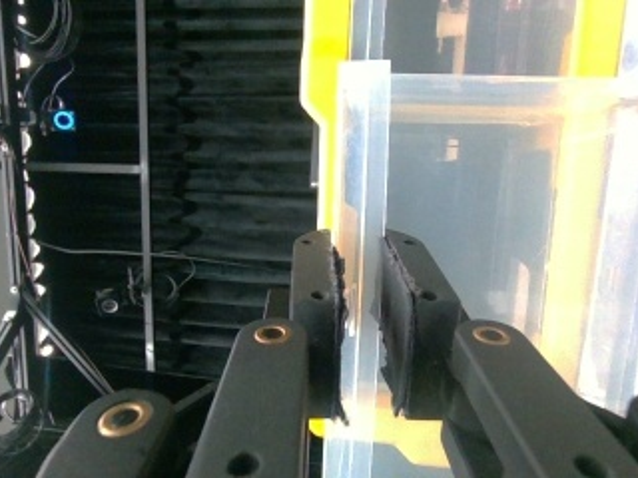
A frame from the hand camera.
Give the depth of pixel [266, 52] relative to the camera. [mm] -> ~2026mm.
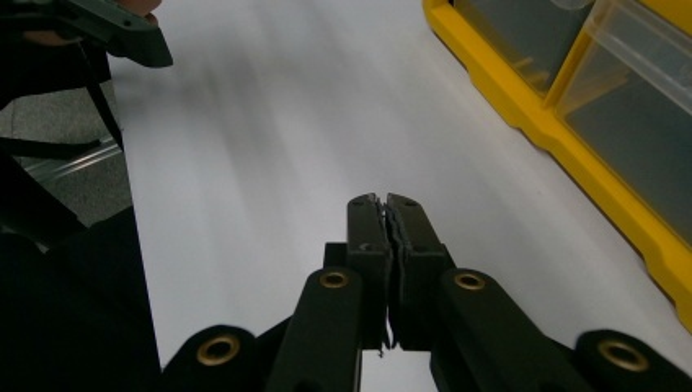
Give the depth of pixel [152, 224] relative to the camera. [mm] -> ~259mm.
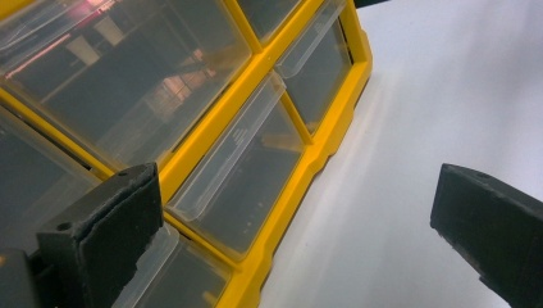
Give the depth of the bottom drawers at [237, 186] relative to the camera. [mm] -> ~194mm.
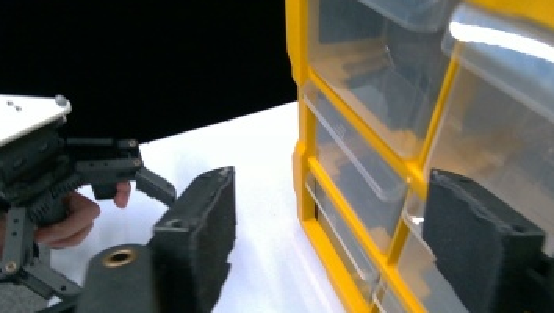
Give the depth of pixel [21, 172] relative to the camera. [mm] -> ~247mm.
